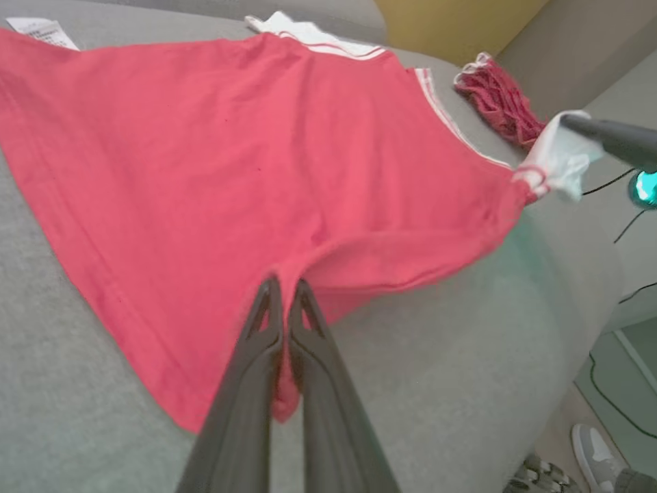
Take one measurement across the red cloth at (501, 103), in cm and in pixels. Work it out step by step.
Real size ~ 5.9 cm
Edges: (484, 120), (519, 87)
Apparent size = sqrt((519 - 484)**2 + (120 - 87)**2) = 48 px
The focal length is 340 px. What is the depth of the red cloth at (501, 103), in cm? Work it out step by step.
Depth = focal length * real size / apparent size = 340 * 5.9 / 48 = 41.8 cm
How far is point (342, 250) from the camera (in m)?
0.126
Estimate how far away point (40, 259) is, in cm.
14.6
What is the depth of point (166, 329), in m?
0.153
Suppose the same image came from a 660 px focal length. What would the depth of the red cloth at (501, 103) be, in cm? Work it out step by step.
Depth = focal length * real size / apparent size = 660 * 5.9 / 48 = 81.1 cm
